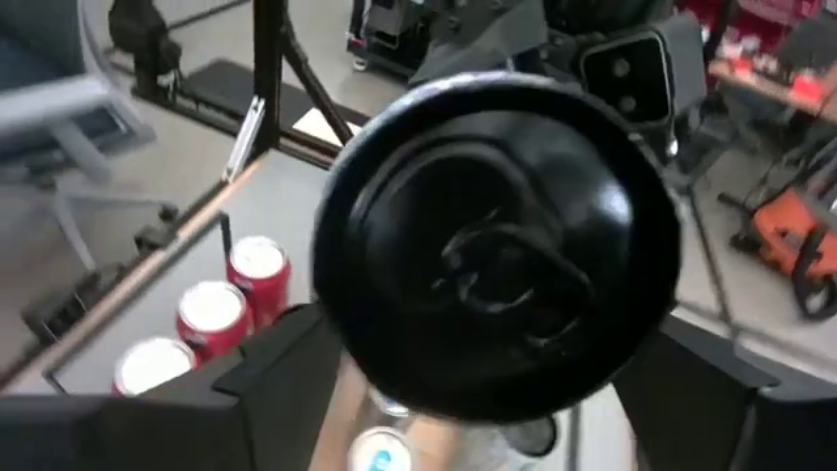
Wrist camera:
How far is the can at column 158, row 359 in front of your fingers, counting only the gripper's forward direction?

roughly 18.8 cm

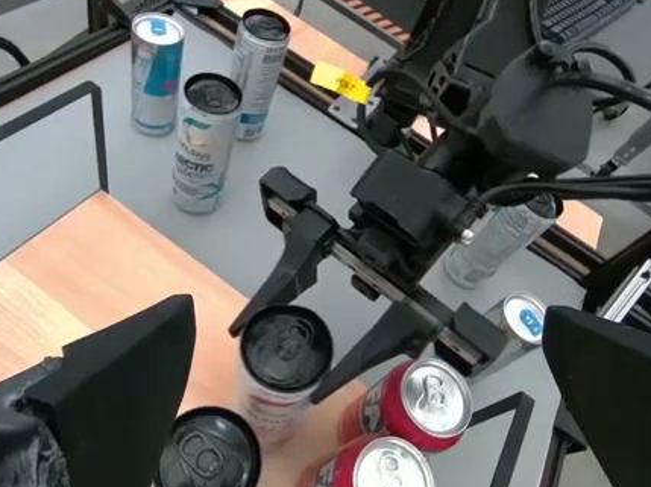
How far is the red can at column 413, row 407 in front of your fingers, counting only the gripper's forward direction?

roughly 17.1 cm

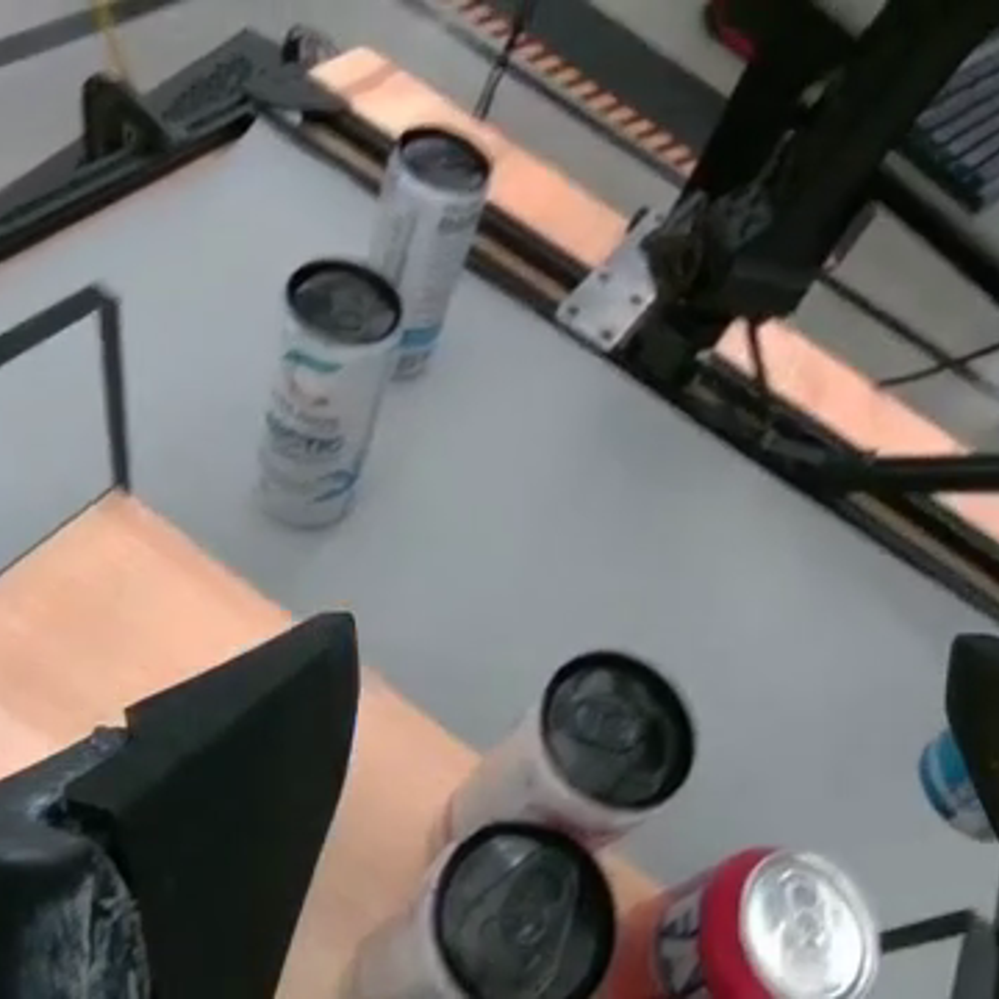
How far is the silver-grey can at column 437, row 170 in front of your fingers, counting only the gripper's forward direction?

roughly 42.9 cm

